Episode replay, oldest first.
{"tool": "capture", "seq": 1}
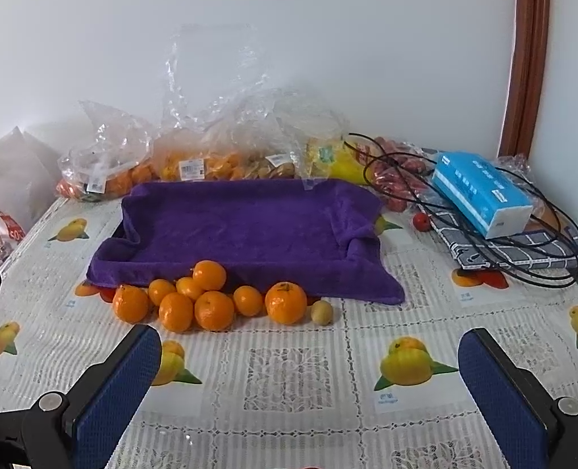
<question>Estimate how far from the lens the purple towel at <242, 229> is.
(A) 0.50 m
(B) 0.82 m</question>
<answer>(A)</answer>
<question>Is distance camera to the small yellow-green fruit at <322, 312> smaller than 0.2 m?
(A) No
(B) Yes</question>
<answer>(A)</answer>
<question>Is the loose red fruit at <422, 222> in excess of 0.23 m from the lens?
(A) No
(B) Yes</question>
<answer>(B)</answer>
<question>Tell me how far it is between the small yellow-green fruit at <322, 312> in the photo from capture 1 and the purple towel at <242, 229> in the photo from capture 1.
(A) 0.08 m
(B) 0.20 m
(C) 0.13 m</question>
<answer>(B)</answer>
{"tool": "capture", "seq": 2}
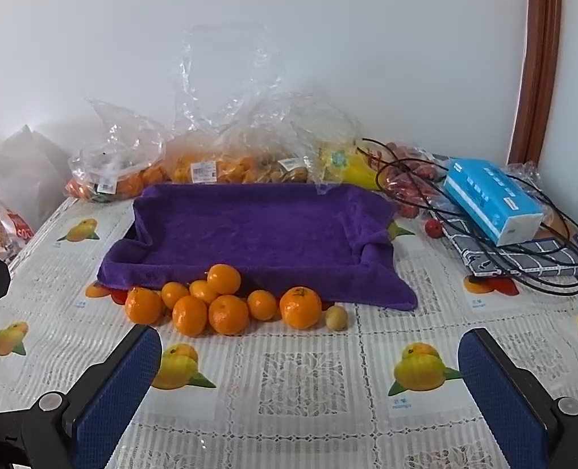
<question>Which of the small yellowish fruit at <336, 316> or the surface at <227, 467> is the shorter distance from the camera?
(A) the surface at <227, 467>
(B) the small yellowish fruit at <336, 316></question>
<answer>(A)</answer>
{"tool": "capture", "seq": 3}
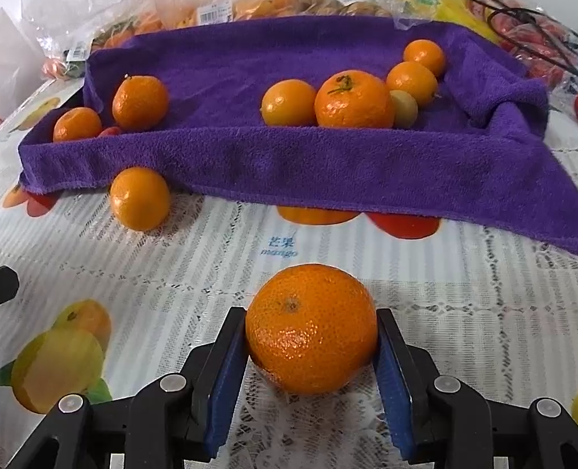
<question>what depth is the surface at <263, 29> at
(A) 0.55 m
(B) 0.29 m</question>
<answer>(B)</answer>
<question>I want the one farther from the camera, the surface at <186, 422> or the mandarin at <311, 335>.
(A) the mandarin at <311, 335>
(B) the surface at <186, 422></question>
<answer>(A)</answer>
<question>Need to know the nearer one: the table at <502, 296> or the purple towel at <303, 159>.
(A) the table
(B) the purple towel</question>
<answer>(A)</answer>
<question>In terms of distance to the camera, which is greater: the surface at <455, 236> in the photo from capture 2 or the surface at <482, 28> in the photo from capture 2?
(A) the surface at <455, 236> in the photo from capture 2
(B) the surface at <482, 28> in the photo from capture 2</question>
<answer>(B)</answer>
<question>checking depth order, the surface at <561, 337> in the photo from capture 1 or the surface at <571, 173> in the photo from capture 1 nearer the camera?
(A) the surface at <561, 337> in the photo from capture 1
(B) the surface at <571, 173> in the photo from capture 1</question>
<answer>(A)</answer>
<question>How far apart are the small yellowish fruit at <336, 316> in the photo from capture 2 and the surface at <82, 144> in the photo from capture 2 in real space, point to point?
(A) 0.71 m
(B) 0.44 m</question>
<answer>(A)</answer>
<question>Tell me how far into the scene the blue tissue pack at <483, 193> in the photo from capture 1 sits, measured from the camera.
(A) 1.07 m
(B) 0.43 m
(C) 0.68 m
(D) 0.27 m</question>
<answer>(B)</answer>
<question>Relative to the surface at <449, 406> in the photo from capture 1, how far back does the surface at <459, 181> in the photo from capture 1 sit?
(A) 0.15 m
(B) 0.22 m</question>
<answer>(B)</answer>
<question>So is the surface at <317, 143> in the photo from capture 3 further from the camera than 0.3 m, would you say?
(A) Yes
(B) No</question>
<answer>(B)</answer>
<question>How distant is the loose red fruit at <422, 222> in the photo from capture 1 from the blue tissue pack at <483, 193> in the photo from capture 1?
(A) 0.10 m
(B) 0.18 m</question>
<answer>(A)</answer>
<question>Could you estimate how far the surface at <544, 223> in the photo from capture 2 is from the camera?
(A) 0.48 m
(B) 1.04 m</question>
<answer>(A)</answer>
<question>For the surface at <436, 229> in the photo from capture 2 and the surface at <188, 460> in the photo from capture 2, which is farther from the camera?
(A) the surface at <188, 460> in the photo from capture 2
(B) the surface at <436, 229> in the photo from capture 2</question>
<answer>(B)</answer>
